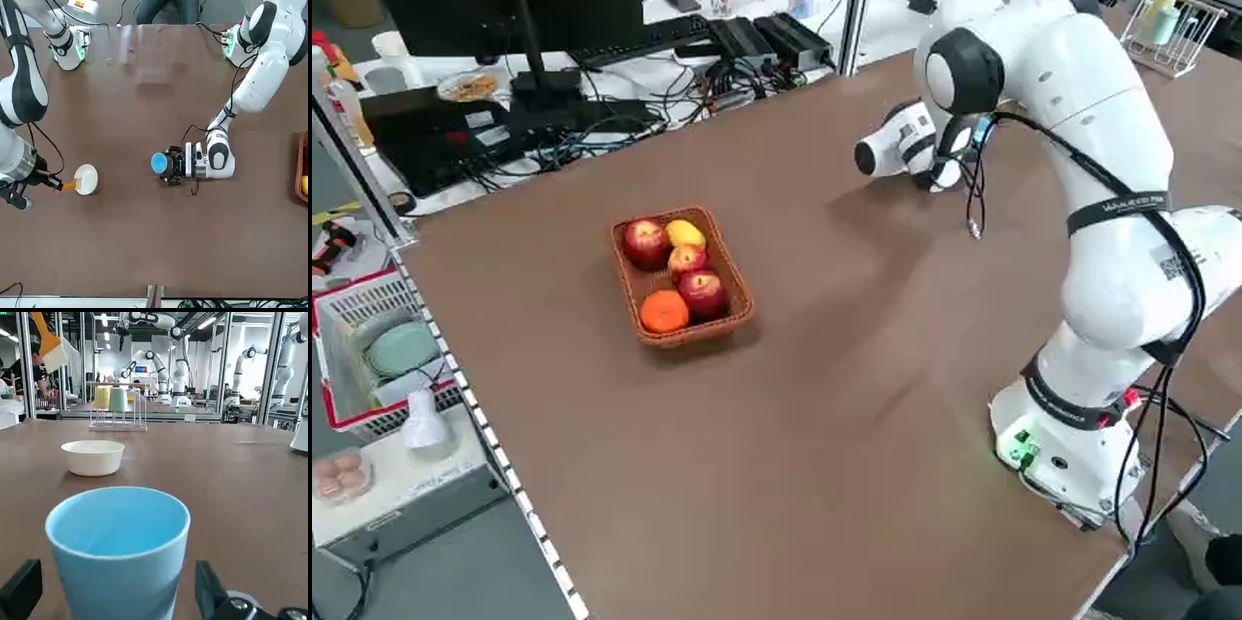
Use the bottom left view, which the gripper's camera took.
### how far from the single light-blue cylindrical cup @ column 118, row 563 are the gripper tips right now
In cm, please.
4.7 cm

